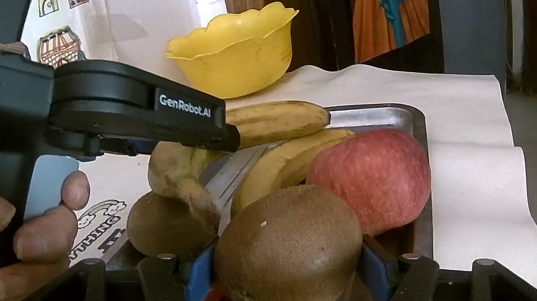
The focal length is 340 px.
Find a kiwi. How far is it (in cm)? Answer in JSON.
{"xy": [285, 258], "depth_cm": 10.8}
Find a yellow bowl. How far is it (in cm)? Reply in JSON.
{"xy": [232, 58], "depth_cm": 43.1}
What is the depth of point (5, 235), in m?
0.102
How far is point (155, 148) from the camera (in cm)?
19.4
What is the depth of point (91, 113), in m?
0.100
